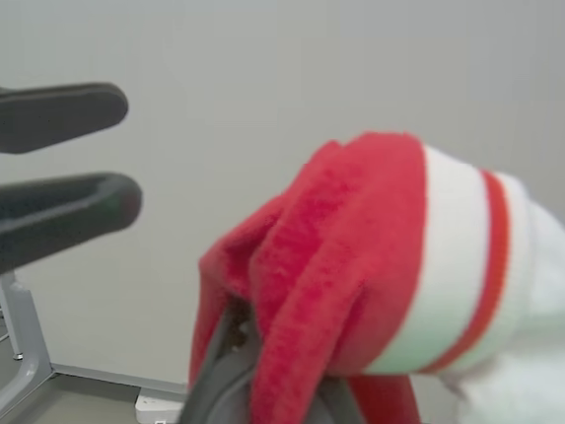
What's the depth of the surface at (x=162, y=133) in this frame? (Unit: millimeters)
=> 657 mm or so.
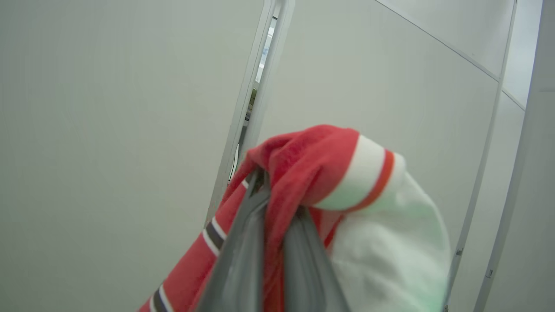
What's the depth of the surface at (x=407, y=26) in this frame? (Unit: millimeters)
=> 680 mm or so.
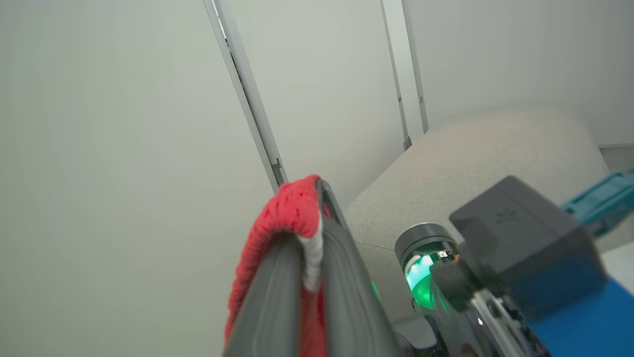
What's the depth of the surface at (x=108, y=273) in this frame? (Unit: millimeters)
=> 450 mm or so.
